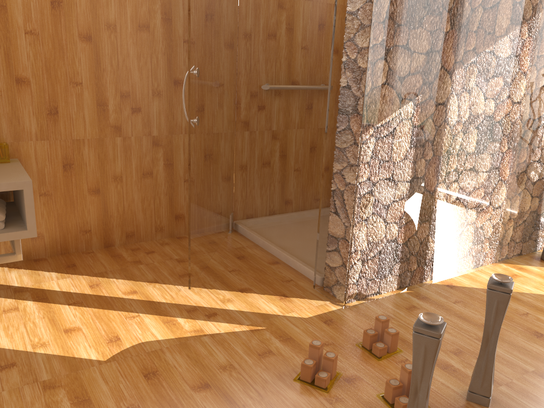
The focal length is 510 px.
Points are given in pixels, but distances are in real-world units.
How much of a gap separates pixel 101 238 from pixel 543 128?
8.71 feet

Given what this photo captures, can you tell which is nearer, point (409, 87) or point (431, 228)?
point (409, 87)

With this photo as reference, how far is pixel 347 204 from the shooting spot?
2334mm

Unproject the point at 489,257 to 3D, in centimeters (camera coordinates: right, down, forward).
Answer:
(128, 32, 299)

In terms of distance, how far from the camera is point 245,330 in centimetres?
222

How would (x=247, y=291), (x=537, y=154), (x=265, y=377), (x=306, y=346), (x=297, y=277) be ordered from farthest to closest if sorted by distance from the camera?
(x=537, y=154)
(x=297, y=277)
(x=247, y=291)
(x=306, y=346)
(x=265, y=377)

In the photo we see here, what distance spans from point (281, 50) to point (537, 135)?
5.35ft

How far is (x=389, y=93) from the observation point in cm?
223

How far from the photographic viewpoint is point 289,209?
3.70 metres

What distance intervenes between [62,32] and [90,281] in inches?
50.3

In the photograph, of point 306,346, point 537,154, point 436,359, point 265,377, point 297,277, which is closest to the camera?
point 436,359

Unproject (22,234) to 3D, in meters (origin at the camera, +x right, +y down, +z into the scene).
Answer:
(-1.12, 0.14, 2.30)

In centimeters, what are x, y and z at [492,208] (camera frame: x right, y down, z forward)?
(125, 3, 288)

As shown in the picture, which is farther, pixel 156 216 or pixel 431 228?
pixel 156 216

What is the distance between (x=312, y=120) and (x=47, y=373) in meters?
2.38

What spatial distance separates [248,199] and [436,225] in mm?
1325

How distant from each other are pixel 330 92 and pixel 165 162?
47.7 inches

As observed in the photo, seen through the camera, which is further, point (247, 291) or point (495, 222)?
point (495, 222)

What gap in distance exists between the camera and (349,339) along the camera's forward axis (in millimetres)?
2183

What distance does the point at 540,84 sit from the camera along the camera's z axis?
110 inches

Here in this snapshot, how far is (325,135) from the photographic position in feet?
7.90

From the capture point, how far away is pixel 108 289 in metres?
2.53

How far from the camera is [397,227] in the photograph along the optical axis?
2.49 m
